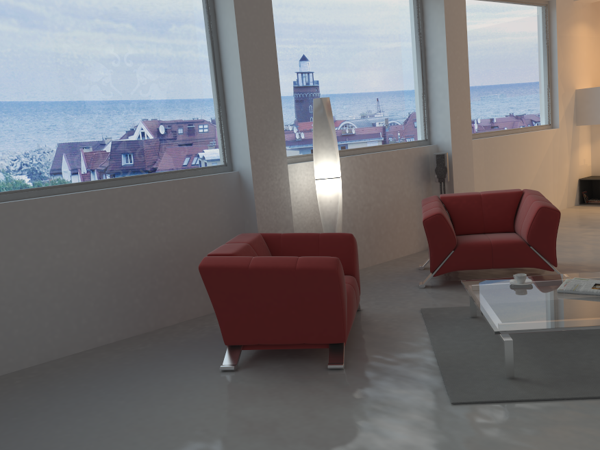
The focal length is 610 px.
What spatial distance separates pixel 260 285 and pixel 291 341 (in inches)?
16.7

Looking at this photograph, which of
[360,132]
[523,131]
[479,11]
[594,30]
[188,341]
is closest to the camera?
[188,341]

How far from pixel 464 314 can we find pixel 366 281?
1.42 meters

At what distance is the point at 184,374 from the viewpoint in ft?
13.0

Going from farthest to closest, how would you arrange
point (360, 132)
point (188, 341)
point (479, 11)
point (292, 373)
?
point (479, 11)
point (360, 132)
point (188, 341)
point (292, 373)

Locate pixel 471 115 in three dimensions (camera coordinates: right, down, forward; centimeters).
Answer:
(218, -139, 774)

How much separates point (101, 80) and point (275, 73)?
1490 mm

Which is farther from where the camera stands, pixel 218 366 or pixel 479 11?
pixel 479 11

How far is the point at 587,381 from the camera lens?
330 cm

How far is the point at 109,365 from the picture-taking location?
168 inches

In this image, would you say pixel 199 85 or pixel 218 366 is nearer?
pixel 218 366

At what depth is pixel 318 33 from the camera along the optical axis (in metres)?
6.08

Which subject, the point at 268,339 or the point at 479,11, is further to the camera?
the point at 479,11

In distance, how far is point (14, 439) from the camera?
327 cm

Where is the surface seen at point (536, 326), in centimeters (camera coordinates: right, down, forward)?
(133, 57, 341)

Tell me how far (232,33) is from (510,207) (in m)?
3.05

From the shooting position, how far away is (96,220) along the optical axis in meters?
4.64

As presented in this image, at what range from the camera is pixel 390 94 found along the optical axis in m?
6.78

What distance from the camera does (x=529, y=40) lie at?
27.8ft

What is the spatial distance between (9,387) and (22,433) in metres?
0.82

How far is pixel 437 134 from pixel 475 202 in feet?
4.79

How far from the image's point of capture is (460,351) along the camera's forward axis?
389cm

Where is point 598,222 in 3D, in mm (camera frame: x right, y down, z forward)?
(3837, -35, 7811)
